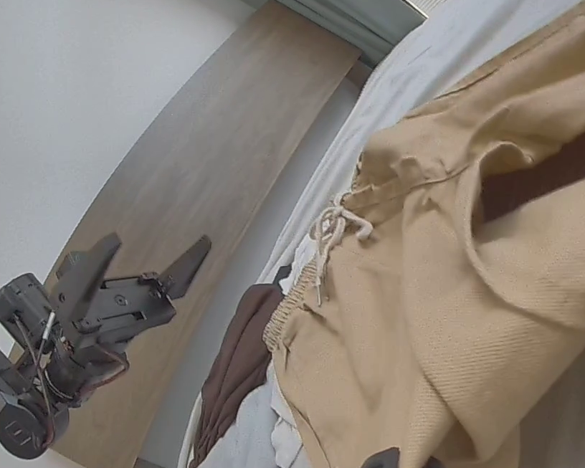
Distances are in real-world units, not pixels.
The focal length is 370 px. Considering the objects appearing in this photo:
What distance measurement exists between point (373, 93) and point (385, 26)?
32.7cm

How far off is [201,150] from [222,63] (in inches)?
12.29

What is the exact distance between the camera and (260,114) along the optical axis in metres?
1.136

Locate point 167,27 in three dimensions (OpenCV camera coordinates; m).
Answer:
(-0.457, -0.694, 1.216)

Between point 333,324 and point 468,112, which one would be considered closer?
point 468,112

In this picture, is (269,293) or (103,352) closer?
(103,352)

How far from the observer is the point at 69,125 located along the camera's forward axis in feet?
3.460

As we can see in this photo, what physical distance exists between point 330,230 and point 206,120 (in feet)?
2.759

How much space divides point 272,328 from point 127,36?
121.6cm

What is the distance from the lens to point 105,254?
24.6 centimetres

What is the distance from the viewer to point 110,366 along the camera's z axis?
31.6cm

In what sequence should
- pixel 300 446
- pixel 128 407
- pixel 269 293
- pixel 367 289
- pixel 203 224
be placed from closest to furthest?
pixel 367 289, pixel 300 446, pixel 269 293, pixel 128 407, pixel 203 224

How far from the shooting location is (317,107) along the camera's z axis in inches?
46.74

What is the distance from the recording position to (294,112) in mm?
1163

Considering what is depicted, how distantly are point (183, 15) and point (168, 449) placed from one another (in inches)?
53.14

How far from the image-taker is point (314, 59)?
123.4 cm

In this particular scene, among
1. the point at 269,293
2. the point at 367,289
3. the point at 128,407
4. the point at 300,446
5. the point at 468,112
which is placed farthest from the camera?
the point at 128,407

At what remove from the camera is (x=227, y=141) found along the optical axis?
43.01 inches

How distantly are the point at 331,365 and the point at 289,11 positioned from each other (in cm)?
133.6

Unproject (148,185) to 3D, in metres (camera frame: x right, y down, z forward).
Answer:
(-0.391, -0.130, 1.015)

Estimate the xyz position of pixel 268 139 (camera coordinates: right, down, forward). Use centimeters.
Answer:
(-7.7, -27.9, 112.1)

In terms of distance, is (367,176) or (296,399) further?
(367,176)

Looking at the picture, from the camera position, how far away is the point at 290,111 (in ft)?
3.814
